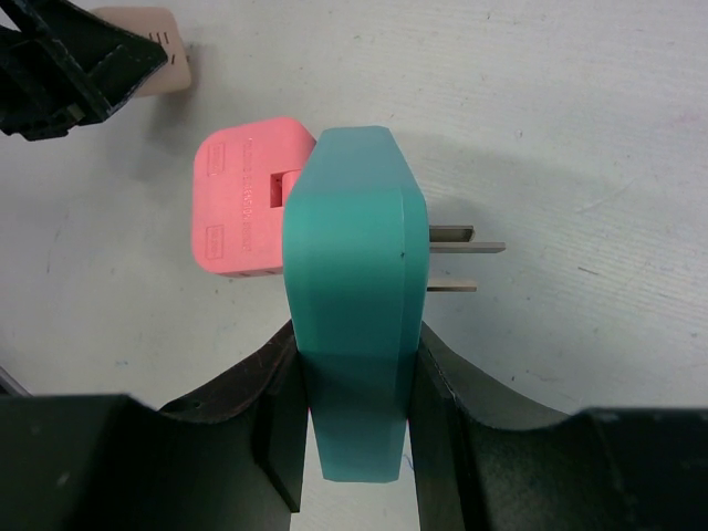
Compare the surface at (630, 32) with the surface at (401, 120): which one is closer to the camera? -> The surface at (630, 32) is the nearer one.
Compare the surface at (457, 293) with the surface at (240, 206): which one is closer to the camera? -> The surface at (240, 206) is the nearer one.
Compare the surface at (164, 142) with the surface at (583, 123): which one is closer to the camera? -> The surface at (583, 123) is the nearer one.
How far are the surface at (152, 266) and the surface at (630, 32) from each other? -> Close to 35.5 cm.
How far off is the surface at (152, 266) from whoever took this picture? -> 35.2 cm, roughly.
